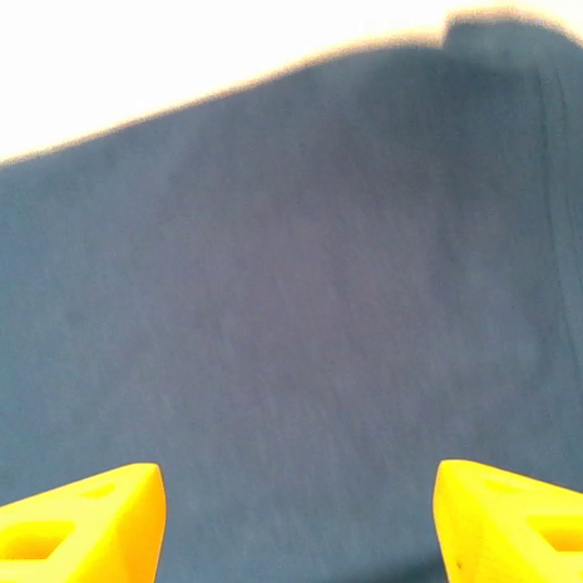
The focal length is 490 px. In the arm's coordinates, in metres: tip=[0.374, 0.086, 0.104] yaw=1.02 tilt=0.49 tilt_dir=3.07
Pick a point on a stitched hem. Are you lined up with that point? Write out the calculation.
Stitched hem: pixel (578, 189)
Spot straight below the gripper: (357, 390)
Error right in the picture ≈ 0.074 m
Error up in the picture ≈ 0.069 m
Picture right, in the arm's axes = (cos(yaw), sin(yaw)) = (cos(1.02), sin(1.02)) = (0.523, 0.852)
Picture up, in the arm's axes = (-sin(yaw), cos(yaw)) = (-0.852, 0.523)
Move = error right × picture right + error up × picture up = 0.074 × (0.523, 0.852) + 0.069 × (-0.852, 0.523) = (-0.020, 0.099) m
Target = tip + move = (0.374, 0.086) + (-0.020, 0.099) = (0.354, 0.185) m
Distance to move = √((-0.020)² + 0.099²) = 0.101 m
Lined up (within 0.02 m)? 0.101 ≥ 0.02, so no
